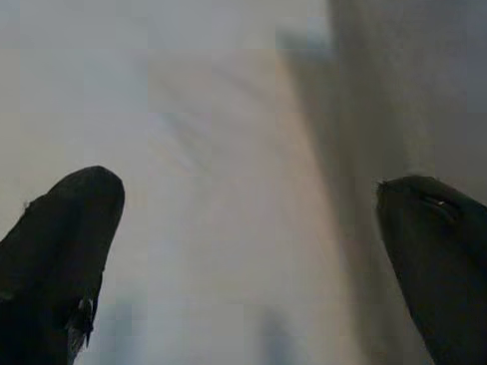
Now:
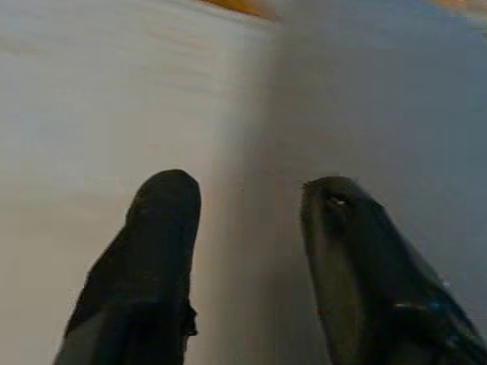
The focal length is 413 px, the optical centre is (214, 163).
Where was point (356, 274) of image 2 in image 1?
on the gripper
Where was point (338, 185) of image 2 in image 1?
on the gripper
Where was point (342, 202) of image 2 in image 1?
on the gripper
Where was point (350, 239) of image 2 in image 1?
on the gripper
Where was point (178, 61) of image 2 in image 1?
out of view
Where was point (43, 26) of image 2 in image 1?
out of view
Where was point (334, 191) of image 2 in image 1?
on the gripper
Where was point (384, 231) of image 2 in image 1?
on the gripper
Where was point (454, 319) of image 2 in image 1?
on the gripper
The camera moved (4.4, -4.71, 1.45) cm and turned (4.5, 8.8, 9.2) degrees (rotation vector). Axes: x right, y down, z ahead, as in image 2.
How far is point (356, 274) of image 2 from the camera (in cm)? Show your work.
Same point in image 1: it moves with the camera, so can't triangulate
Depth ≈ 6.9 cm
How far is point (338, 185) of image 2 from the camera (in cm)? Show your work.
Same point in image 1: it moves with the camera, so can't triangulate
Depth ≈ 8.7 cm
